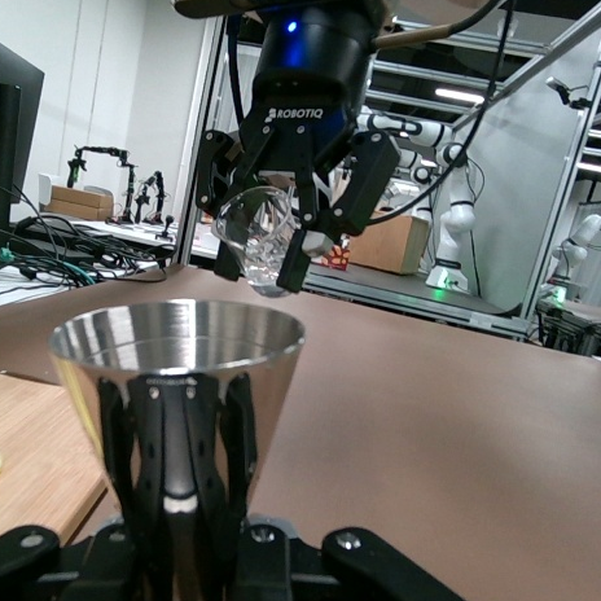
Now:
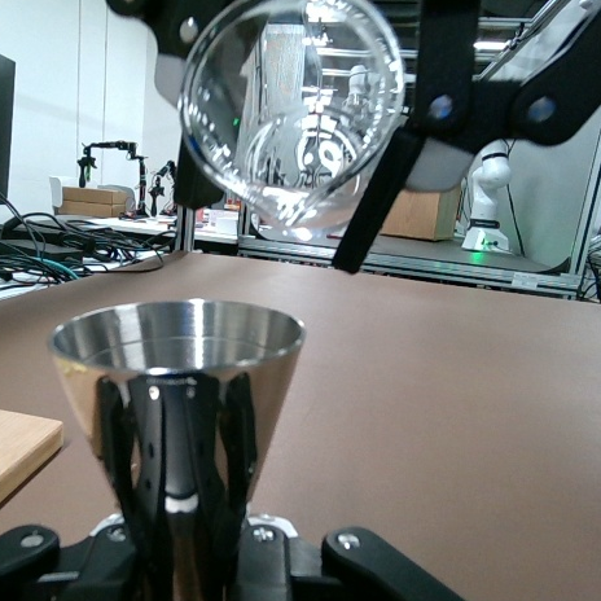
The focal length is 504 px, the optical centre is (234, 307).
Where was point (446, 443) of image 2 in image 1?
[431, 449]
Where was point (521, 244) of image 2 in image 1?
[478, 286]
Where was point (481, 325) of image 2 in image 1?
[448, 358]
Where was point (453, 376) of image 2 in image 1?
[431, 398]
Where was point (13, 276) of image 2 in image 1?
[37, 276]
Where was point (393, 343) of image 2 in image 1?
[379, 367]
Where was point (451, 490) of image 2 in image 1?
[439, 481]
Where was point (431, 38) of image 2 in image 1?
moved
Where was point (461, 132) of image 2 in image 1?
moved
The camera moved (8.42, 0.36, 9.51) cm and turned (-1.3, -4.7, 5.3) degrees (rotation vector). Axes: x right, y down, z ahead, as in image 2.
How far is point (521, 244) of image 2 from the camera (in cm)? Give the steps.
Match in image 1: (478, 286)
Lens distortion: small
Without the rotation = (478, 286) rotated by (1.3, 4.7, -5.3) degrees = (528, 248)
Parallax in x = 528 - 521 = 7 px, too small to triangulate
Estimated depth: about 231.9 cm
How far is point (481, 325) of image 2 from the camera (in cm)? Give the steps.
Match in image 1: (448, 358)
Lens distortion: small
Without the rotation = (448, 358) rotated by (1.3, 4.7, -5.3) degrees = (502, 326)
Parallax in x = 502 - 481 = 21 px
Pixels from centre = 502 - 234 = 268 px
Depth = (focal length * move right - pixels from centre * move ahead) / parallax = (504 * 8.42 - 268 * 9.51) / 21 = (4243.68 - 2548.68) / 21 = 1695 / 21 = 80.7 cm
